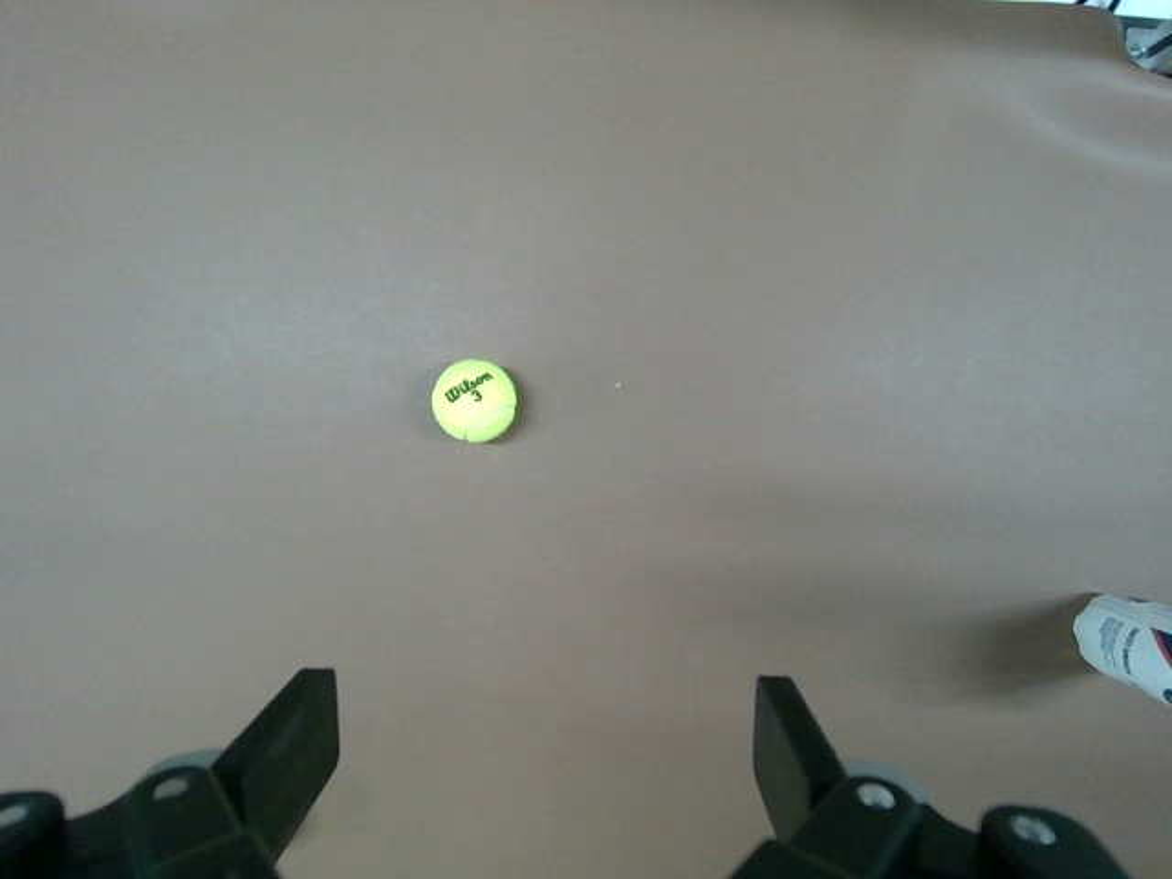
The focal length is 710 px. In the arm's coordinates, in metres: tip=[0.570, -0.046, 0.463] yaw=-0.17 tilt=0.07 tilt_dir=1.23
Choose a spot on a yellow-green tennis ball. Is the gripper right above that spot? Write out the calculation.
Yellow-green tennis ball: at (473, 398)
Spot straight below the gripper: (575, 509)
Offset right in the picture: about -0.078 m
Offset up in the picture: about 0.096 m
Picture right, in the arm's axes = (cos(yaw), sin(yaw)) = (cos(-0.17), sin(-0.17)) = (0.986, -0.169)
Picture up, in the arm's axes = (-sin(yaw), cos(yaw)) = (0.169, 0.986)
Move = offset right * picture right + offset up * picture up = -0.078 * (0.986, -0.169) + 0.096 * (0.169, 0.986) = (-0.061, 0.108) m
Target = tip + move = (0.570, -0.046) + (-0.061, 0.108) = (0.509, 0.062) m
Length of the move = sqrt((-0.061)^2 + 0.108^2) = 0.124 m
Lined up (within 0.02 m)? 0.124 >= 0.02, so no
